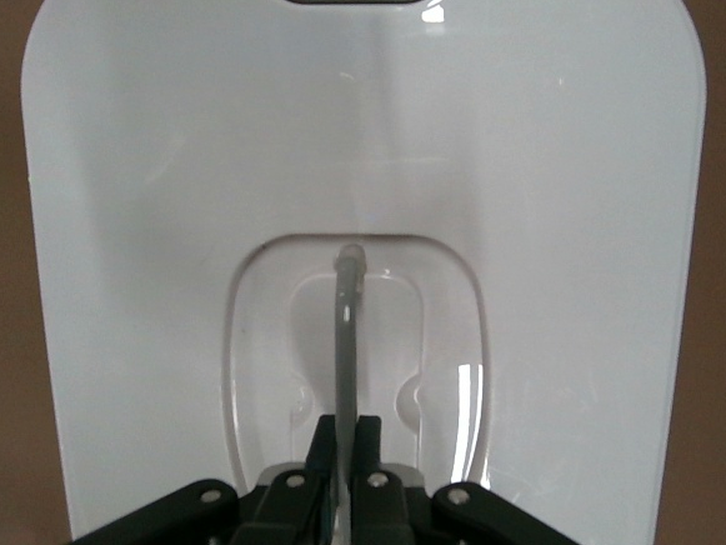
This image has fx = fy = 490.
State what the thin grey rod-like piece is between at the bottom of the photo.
It is between the two black fingers of the gripper.
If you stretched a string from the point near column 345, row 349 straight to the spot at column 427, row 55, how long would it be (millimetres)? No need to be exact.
98
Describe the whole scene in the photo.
A glossy white panel with rounded corners fills most of the view against a brown background. It has a rounded recess in its lower middle, and a thin grey rod-like piece runs down from there. A black gripper with visible screws reaches in from the bottom edge.
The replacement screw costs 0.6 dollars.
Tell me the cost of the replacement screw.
The replacement screw costs 0.6 dollars.
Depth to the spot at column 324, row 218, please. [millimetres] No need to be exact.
165
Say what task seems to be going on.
The gripper seems to be grasping or lining up with a thin grey rod-like piece in front of a white panel.
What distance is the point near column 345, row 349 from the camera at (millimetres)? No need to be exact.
163
